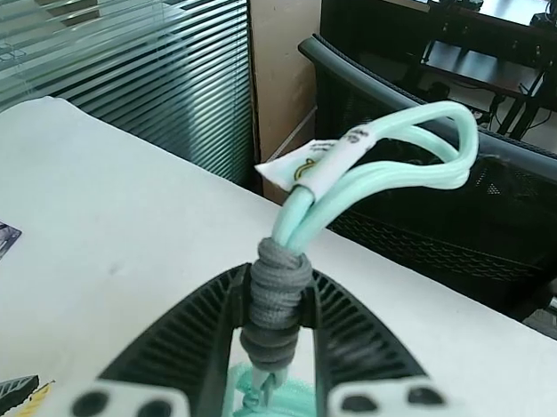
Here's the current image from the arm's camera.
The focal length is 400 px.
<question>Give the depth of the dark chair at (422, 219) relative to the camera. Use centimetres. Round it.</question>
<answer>That's 64 centimetres.</answer>
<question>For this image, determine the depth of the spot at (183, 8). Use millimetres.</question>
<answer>I'd say 903 millimetres.</answer>
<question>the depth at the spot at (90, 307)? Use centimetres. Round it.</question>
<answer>The depth is 44 centimetres.</answer>
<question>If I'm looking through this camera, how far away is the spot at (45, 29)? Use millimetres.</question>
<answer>Around 672 millimetres.</answer>
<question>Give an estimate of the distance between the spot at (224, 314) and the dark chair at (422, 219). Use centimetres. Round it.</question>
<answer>59 centimetres</answer>
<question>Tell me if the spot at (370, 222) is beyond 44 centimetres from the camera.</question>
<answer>Yep</answer>
